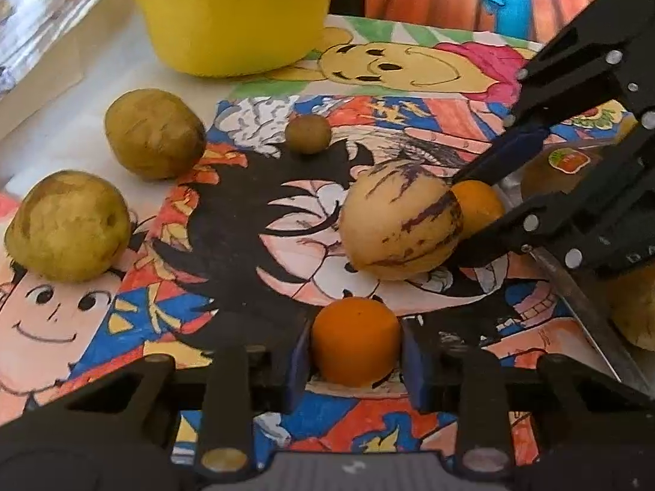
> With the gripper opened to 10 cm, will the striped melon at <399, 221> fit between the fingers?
Yes.
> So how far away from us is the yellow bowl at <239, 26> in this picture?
I'd estimate 31.9 cm.
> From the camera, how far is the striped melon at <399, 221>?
17.1 cm, roughly.
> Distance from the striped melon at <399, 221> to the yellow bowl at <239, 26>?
They're about 24.0 cm apart.
